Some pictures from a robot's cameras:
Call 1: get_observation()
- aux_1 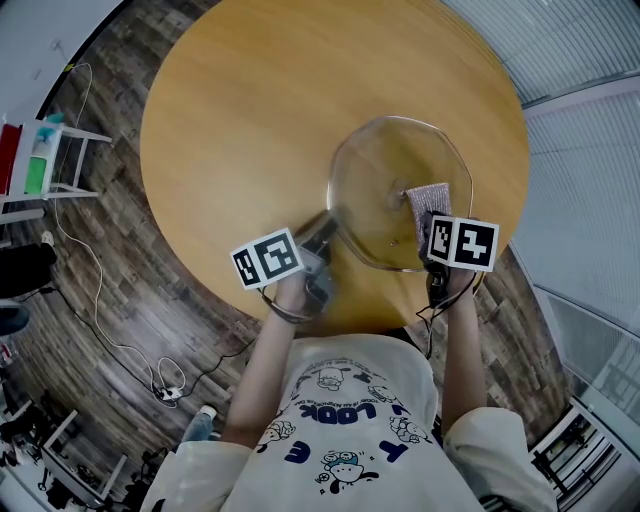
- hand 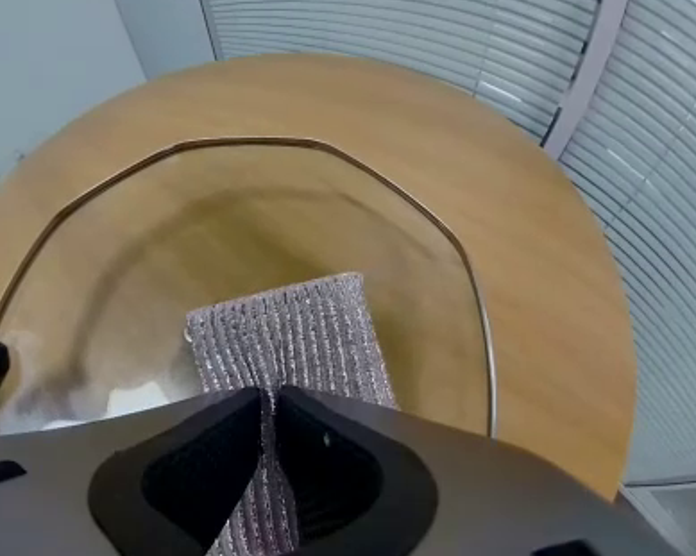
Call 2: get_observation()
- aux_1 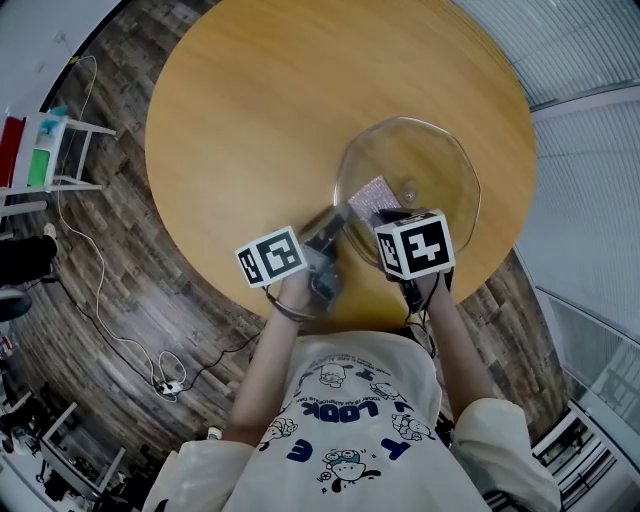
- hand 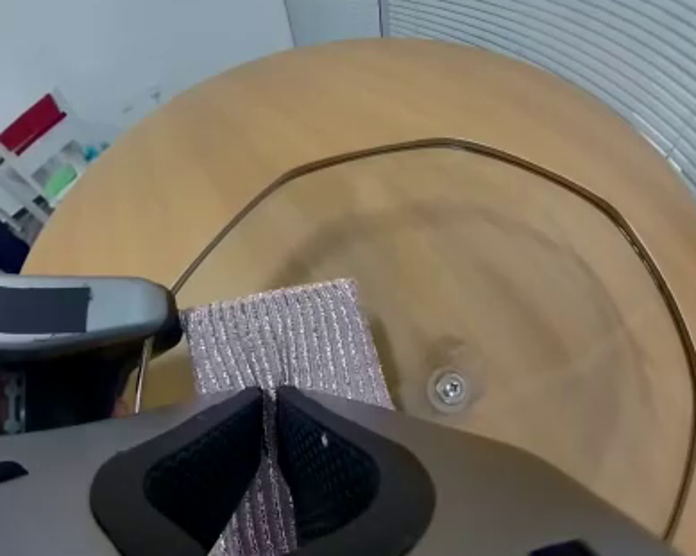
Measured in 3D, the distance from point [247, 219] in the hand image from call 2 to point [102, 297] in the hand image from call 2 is 16.2 centimeters.
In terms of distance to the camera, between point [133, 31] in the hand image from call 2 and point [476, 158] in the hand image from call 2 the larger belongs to point [133, 31] in the hand image from call 2.
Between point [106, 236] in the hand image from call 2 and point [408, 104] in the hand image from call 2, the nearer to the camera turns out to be point [106, 236] in the hand image from call 2.
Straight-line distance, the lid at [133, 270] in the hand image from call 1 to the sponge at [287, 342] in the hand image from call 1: 17.2 centimeters.
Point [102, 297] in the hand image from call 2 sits 8.2 centimeters from the camera.
